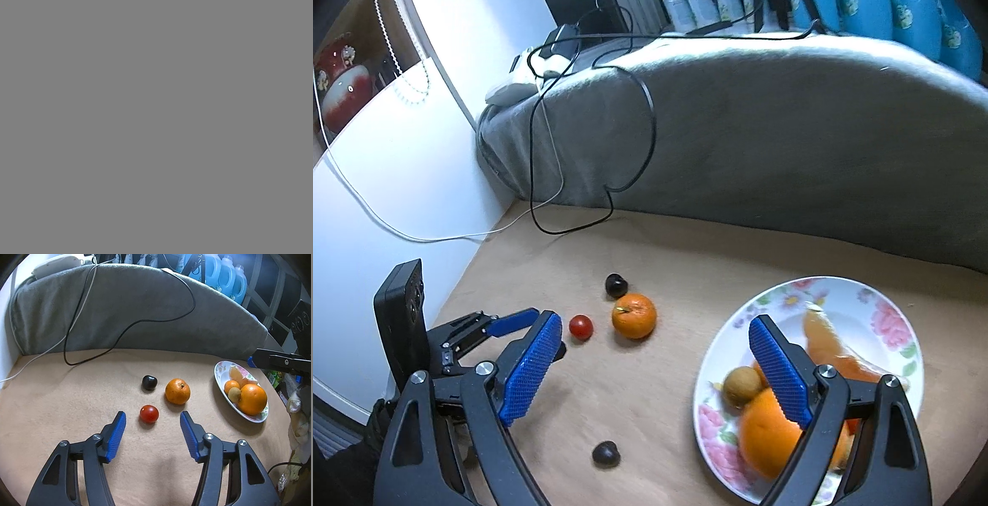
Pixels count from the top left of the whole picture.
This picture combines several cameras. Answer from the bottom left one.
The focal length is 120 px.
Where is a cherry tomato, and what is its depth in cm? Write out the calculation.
Location: (149, 413)
Endpoints: (139, 414), (159, 414)
Size in pixels = 159 - 139 = 20 px
True size: about 2.6 cm
Depth = focal length * true size / size in pixels = 120 * 2.6 / 20 = 15.6 cm
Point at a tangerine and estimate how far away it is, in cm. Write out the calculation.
Location: (177, 391)
Endpoints: (164, 389), (190, 394)
Size in pixels = sqrt((190 - 164)^2 + (394 - 389)^2) = 26 px
True size: about 4.0 cm
Depth = focal length * true size / size in pixels = 120 * 4.0 / 26 = 18.5 cm
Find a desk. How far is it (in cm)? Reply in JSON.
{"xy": [58, 409], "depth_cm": 13.4}
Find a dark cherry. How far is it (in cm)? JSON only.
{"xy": [149, 382], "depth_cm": 18.9}
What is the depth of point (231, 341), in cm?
30.3
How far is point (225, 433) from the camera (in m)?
0.164
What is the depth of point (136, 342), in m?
0.259
